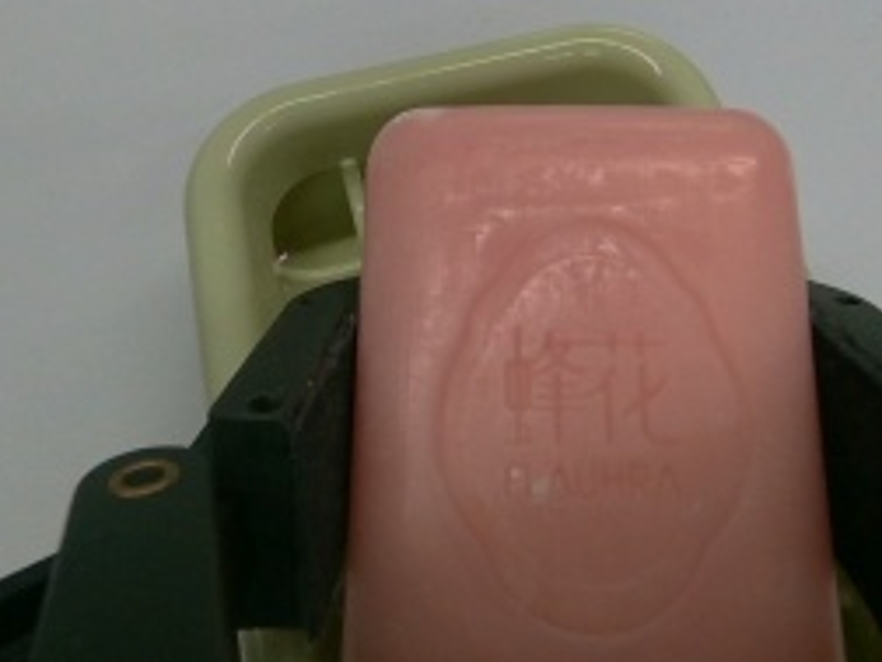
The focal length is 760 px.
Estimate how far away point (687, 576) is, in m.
0.074
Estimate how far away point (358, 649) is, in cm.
7.5
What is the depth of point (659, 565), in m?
0.074
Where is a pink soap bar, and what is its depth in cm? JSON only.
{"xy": [589, 565], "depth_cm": 7.4}
